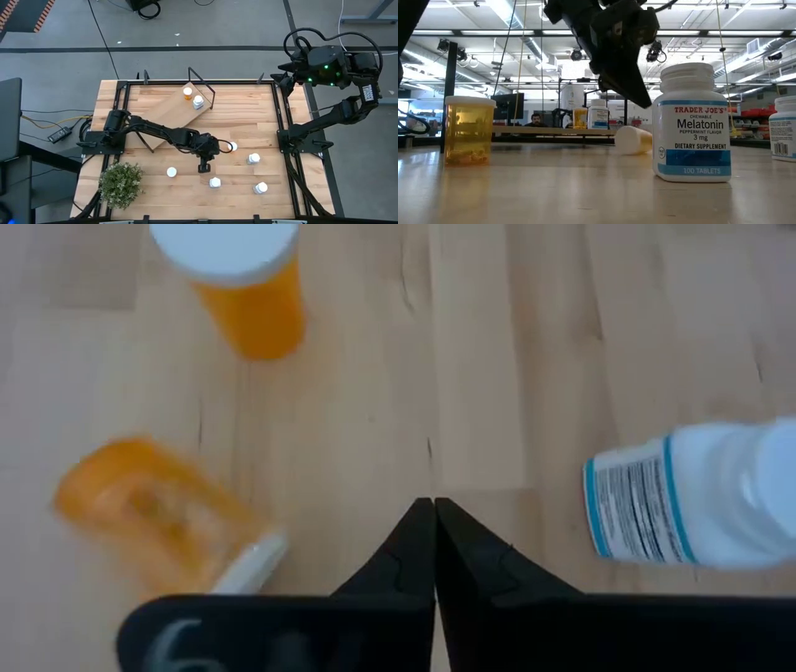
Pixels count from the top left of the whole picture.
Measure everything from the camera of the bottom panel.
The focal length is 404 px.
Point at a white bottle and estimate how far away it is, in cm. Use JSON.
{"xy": [696, 510], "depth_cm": 13.2}
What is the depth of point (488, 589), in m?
0.063
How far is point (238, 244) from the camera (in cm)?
12.2
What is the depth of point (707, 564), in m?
0.140
